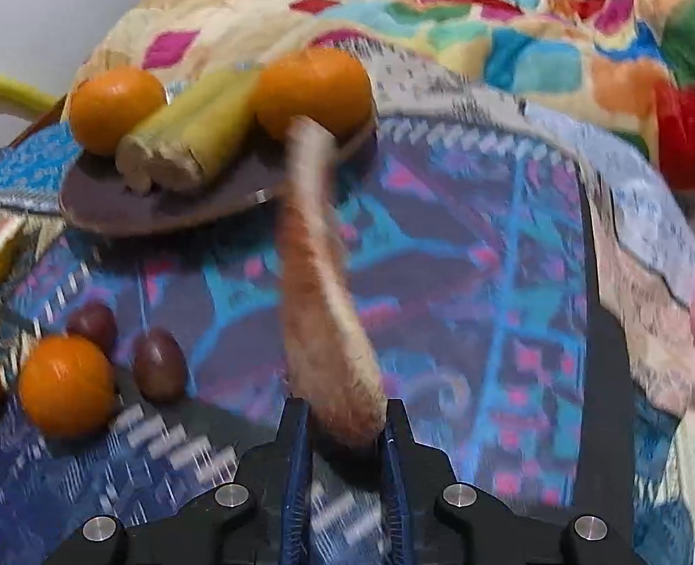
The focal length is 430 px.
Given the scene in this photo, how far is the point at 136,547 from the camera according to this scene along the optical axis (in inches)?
2.33

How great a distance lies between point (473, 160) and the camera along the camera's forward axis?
0.719 feet

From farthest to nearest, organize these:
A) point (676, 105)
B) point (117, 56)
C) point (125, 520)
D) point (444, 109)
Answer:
point (117, 56) → point (676, 105) → point (444, 109) → point (125, 520)

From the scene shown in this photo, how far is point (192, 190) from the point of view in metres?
0.200

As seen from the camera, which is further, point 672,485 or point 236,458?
point 672,485

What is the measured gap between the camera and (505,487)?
11.0 cm

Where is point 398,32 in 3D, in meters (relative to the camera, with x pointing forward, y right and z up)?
(0.471, 0.064, 0.312)

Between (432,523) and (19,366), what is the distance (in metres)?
0.186

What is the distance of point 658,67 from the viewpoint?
381 mm

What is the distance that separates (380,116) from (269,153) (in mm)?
74

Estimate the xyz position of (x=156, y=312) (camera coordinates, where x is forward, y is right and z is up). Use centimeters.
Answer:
(16.8, -8.0, -1.2)

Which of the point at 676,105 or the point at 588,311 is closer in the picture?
the point at 588,311

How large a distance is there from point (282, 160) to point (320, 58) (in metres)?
0.058

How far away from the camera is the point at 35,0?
92.2 cm

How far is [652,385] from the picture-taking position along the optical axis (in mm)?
276

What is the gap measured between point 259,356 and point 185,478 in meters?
0.051

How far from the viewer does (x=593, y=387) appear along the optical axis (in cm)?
12.9

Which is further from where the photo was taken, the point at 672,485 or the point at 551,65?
the point at 551,65

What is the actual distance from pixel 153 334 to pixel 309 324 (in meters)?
0.068

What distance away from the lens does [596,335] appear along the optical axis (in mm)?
142

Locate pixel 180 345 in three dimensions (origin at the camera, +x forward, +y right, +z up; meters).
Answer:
(0.156, -0.064, -0.024)

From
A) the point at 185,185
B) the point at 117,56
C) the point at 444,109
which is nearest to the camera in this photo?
the point at 185,185

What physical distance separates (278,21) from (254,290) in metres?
0.503
